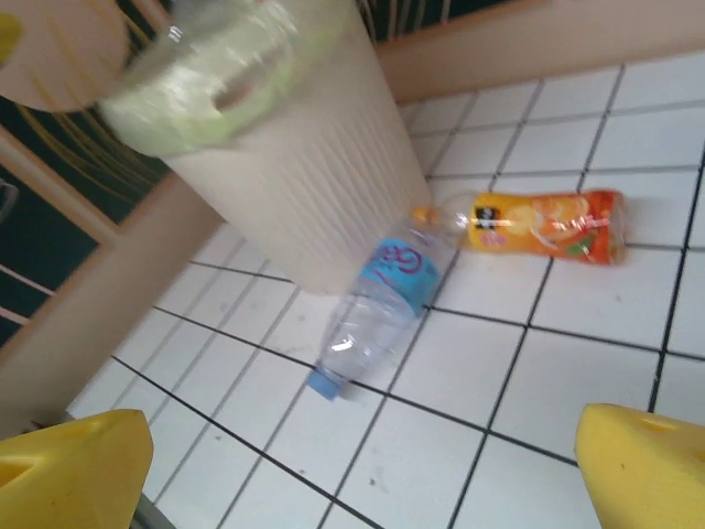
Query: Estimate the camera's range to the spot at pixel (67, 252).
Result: 70.6 cm
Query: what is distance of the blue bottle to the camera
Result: 40.9 cm
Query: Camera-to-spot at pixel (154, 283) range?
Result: 81.2 cm
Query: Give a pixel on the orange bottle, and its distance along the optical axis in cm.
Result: (548, 224), 37.2 cm
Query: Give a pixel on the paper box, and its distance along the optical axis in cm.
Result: I can't tell, because I don't see any paper box.
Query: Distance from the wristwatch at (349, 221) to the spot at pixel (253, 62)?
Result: This image doesn't seem to have a wristwatch in it.
